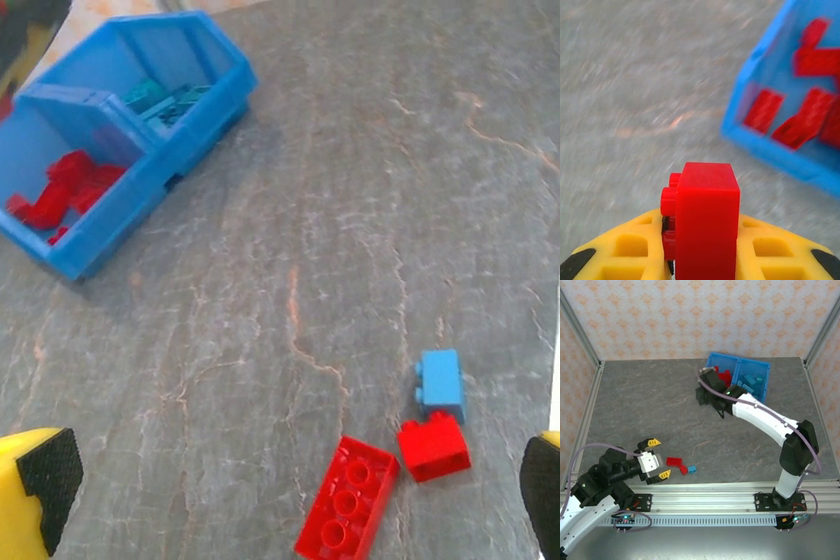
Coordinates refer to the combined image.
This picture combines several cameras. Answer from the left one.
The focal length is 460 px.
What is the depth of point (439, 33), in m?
0.51
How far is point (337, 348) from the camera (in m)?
0.32
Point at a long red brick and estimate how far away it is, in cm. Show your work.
Pixel: (348, 513)
Edge pixels: (317, 493), (379, 518)
Span in pixels = √((379 - 317)² + (518 - 493)²) = 67 px
True span ≈ 3.4 cm
Distance from the camera = focal length × true span / span in pixels = 460 × 3.4 / 67 = 23.3 cm
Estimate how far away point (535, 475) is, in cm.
8.9
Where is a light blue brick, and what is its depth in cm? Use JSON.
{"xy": [441, 383], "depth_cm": 24.7}
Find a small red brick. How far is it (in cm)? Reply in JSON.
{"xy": [433, 446], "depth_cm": 23.1}
